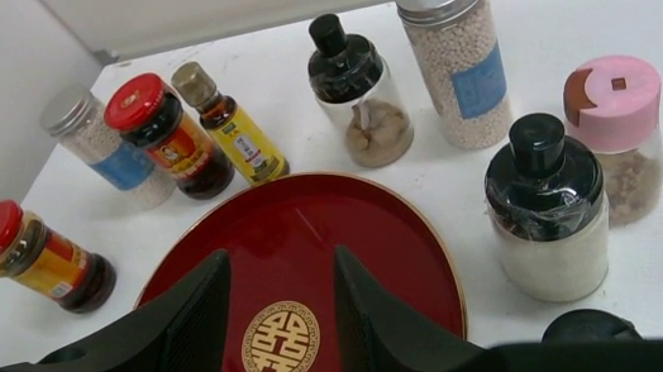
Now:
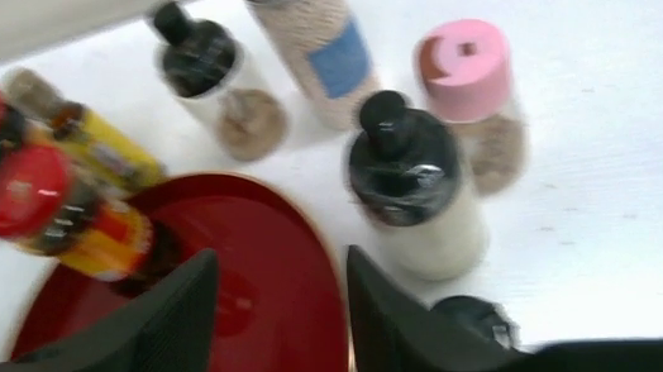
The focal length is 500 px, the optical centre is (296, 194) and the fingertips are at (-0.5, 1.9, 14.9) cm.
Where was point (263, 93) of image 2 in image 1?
[394, 106]
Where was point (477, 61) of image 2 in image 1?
[628, 96]
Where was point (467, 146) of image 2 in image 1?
[604, 176]
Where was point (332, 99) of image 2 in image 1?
[465, 119]
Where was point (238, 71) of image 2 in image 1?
[376, 83]
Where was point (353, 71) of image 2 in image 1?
[489, 94]
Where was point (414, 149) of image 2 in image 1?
[558, 171]
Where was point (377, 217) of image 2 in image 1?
[510, 229]
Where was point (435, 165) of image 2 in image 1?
[573, 189]
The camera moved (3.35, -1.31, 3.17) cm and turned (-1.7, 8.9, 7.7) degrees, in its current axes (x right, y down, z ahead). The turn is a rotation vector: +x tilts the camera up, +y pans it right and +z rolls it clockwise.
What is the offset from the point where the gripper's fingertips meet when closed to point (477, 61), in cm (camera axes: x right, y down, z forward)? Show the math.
Match in image 1: (628, 96)
Lens distortion: small, but the point shifts too little to triangulate reliably
Depth by eye ≈ 25.6 cm
Right of the camera = (x - centre x) · depth / focal length = (477 - 296) · 25.6 / 500 = 9.3 cm
Down from the camera = (y - centre y) · depth / focal length = (61 - 194) · 25.6 / 500 = -6.8 cm
Offset = (right, down, depth) - fingertips = (9.3, -6.8, 25.6) - (-0.5, 1.9, 14.9) = (9.8, -8.7, 10.7) cm
Between the fingers? no
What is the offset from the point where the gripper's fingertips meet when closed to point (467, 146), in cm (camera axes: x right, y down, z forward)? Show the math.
Match in image 1: (604, 176)
Lens distortion: small, but the point shifts too little to triangulate reliably
Depth by eye ≈ 29.9 cm
Right of the camera = (x - centre x) · depth / focal length = (467 - 296) · 29.9 / 500 = 10.2 cm
Down from the camera = (y - centre y) · depth / focal length = (146 - 194) · 29.9 / 500 = -2.9 cm
Offset = (right, down, depth) - fingertips = (10.2, -2.9, 29.9) - (-0.5, 1.9, 14.9) = (10.7, -4.8, 15.0) cm
Between the fingers? no
